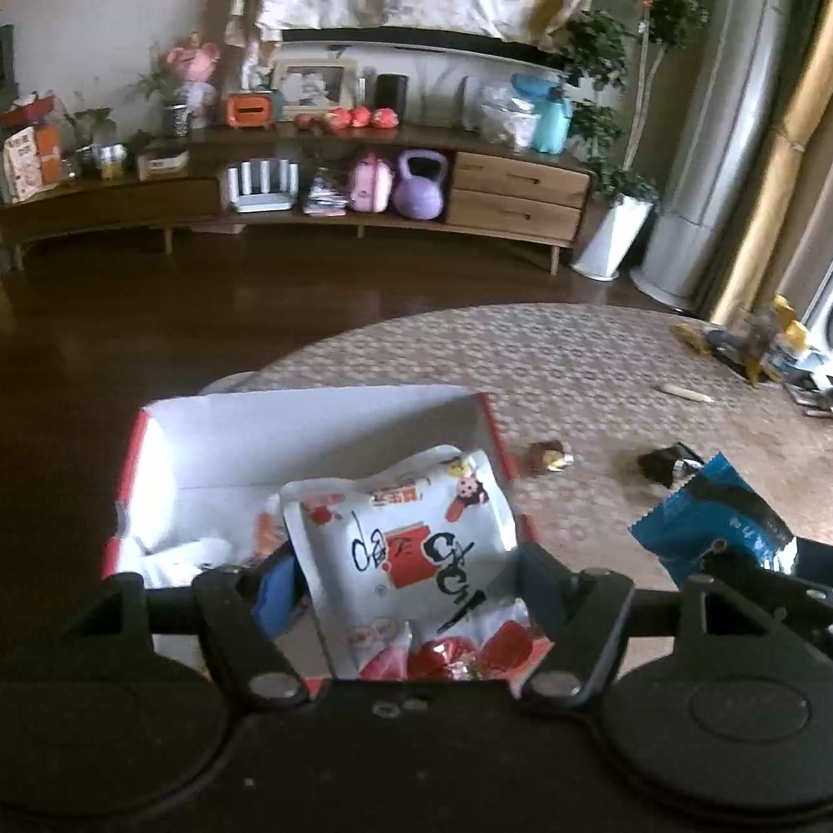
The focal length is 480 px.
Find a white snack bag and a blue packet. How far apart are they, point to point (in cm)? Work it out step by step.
White snack bag: at (404, 548), depth ~ 13.4 cm
Blue packet: at (714, 513), depth ~ 15.0 cm
Offset across the image ~ 11.3 cm
Depth offset = 15.0 - 13.4 = 1.6 cm
Straight-line distance = sqrt(offset across the image**2 + depth offset**2) = sqrt(11.3**2 + 1.6**2) = 11.4 cm
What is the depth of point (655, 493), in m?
0.48
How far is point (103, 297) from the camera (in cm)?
146.3
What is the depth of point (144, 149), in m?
1.33
